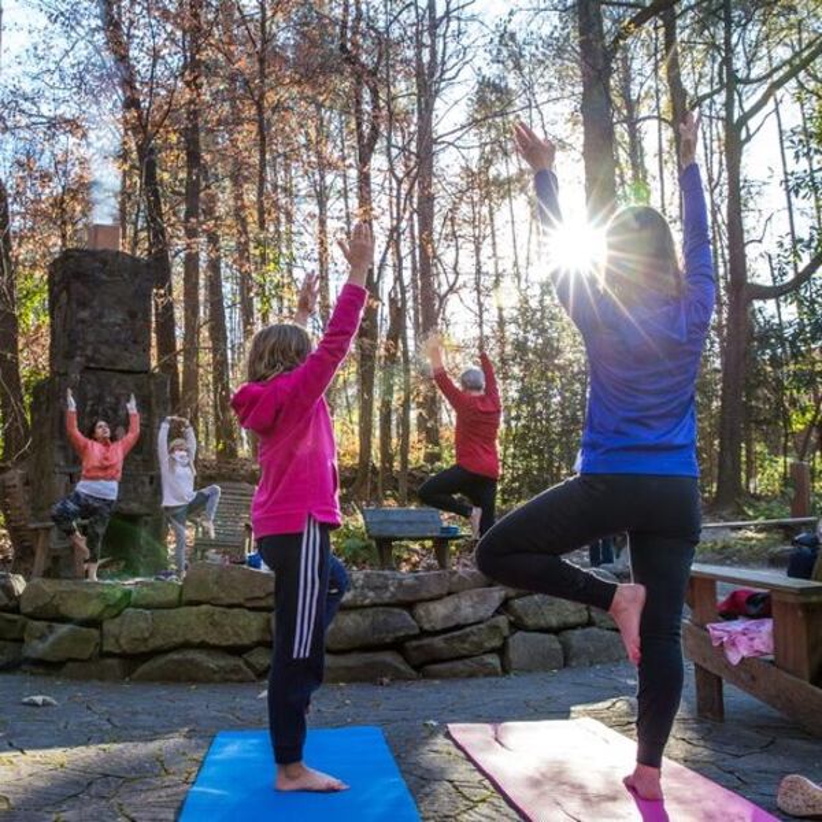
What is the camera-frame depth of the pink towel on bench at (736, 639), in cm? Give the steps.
Edge pixels: (711, 641), (773, 641)
Real size parallel to the image plane ≈ 29.7 cm
Apparent size = 773 − 711 = 62 px
Focal length ≈ 940 px
Depth = focal length × real size ÷ apparent size = 940 × 29.7 ÷ 62 = 450.3 cm
